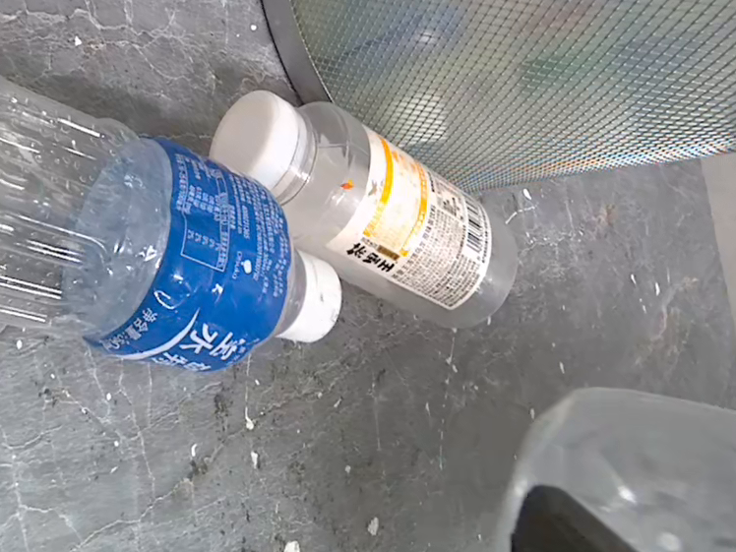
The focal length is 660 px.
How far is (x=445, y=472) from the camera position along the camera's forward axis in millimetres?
370

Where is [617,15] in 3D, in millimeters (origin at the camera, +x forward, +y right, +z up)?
(236, 79, 82)

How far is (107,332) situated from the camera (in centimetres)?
17.8

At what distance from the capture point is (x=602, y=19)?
239mm

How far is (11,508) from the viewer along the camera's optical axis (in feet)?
0.633

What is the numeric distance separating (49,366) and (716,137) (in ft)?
0.814

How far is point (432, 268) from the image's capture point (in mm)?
290

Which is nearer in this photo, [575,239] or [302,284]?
[302,284]

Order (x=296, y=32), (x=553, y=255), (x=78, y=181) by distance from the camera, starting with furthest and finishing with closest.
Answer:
(x=553, y=255) → (x=296, y=32) → (x=78, y=181)

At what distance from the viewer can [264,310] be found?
0.660 ft

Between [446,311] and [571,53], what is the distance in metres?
0.115

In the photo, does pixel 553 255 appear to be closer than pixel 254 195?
No

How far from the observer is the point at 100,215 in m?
0.160

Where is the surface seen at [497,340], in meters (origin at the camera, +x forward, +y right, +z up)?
(0.426, 0.068, -0.031)

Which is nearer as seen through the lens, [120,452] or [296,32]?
[120,452]

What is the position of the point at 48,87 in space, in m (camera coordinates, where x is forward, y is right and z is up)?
(0.209, -0.112, 0.061)

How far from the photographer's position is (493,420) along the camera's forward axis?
41.2cm

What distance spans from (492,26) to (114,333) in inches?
6.78

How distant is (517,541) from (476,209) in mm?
213

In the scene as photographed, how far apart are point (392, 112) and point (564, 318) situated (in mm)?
241

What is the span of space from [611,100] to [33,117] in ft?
0.678

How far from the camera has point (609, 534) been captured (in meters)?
0.097

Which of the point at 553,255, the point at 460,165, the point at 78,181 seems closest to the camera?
the point at 78,181
